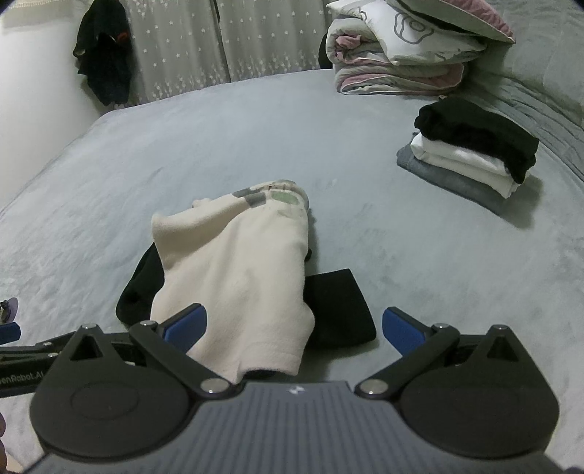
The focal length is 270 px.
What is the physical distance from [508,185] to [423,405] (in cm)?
35.8

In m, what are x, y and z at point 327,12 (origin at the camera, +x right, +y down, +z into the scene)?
(0.267, -1.835, 1.574)

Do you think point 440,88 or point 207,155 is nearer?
point 207,155

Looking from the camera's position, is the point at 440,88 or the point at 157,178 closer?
the point at 157,178

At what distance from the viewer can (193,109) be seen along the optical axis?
89.5 cm

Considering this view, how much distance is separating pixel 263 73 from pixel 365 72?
1543 millimetres

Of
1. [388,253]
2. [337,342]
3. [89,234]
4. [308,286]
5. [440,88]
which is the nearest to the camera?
[337,342]

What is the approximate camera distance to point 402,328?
10.5 cm

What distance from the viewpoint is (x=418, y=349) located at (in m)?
0.072

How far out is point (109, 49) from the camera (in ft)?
4.551

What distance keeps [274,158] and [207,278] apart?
0.318 metres

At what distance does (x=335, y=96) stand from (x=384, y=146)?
0.411 meters

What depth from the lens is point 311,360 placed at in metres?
0.208

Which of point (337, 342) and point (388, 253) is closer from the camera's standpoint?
point (337, 342)

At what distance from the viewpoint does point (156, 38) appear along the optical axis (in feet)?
5.262

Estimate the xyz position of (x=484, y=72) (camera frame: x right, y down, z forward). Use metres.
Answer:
(0.600, -0.535, 0.568)

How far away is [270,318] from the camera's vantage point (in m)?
0.170

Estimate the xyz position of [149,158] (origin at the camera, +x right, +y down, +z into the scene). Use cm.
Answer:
(-36.1, -20.8, 58.6)

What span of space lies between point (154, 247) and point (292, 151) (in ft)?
1.019

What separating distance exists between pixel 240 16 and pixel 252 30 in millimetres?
166

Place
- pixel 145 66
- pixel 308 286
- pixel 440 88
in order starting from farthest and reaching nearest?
pixel 145 66, pixel 440 88, pixel 308 286

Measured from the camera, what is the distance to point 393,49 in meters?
0.599

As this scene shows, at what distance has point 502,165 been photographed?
0.848 feet
